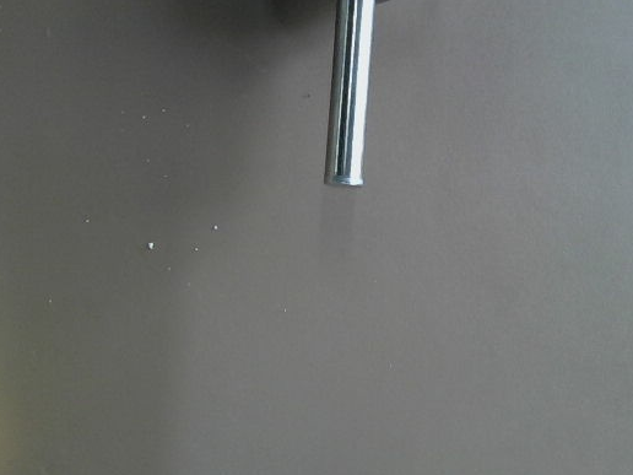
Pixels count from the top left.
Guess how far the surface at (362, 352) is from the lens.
334 mm
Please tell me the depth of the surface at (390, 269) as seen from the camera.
330 mm
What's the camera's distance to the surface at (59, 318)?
324 mm
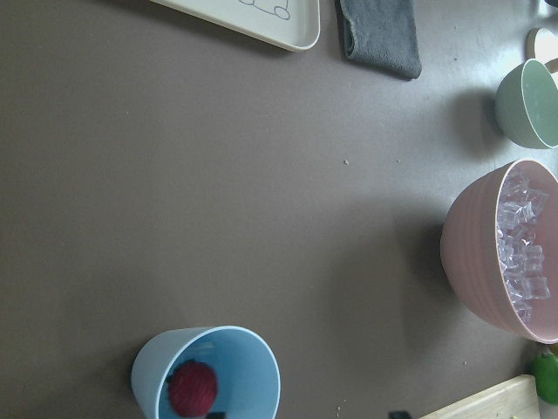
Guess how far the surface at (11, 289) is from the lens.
243 mm
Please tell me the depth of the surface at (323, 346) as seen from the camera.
370 mm
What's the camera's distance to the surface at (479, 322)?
514 mm
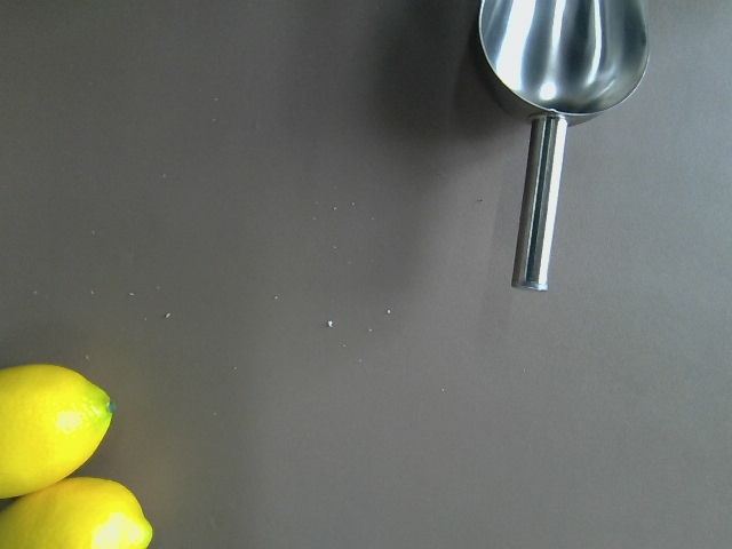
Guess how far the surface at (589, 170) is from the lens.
337 mm
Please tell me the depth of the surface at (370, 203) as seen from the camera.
326 mm
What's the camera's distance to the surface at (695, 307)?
350 mm
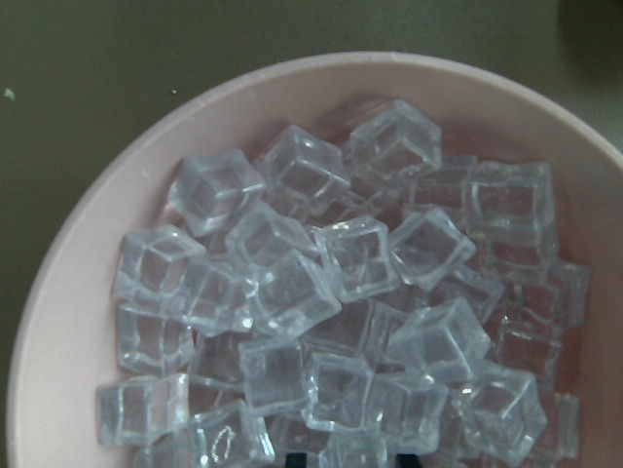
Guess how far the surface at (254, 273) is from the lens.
153 mm
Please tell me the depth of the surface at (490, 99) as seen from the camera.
136 mm
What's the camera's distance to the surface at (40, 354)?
126 mm
